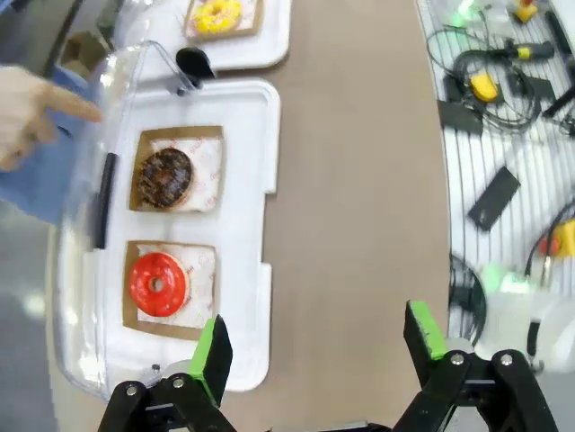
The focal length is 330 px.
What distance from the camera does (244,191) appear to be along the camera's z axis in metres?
0.462

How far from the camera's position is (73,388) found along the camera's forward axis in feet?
1.480

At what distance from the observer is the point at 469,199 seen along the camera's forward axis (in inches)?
22.53

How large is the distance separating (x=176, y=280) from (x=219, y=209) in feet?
0.388

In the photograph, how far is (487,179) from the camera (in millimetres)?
573

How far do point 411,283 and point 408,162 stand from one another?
6.86 inches

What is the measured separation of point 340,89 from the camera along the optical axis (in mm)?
481

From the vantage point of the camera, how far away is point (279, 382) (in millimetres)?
422

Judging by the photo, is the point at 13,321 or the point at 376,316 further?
the point at 13,321

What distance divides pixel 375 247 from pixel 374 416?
25.0cm

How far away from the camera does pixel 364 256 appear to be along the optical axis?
43.6cm

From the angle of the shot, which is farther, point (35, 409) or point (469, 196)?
point (35, 409)

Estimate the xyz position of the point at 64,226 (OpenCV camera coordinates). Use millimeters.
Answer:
(-248, 7, 304)

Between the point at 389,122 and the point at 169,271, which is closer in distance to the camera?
the point at 169,271

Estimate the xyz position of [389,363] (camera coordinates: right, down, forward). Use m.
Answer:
(0.144, 0.200, 0.411)

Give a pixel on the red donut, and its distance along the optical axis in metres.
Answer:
(159, 284), 0.432 metres

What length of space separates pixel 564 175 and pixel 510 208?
0.198 meters

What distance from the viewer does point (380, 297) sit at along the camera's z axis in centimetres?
42.6
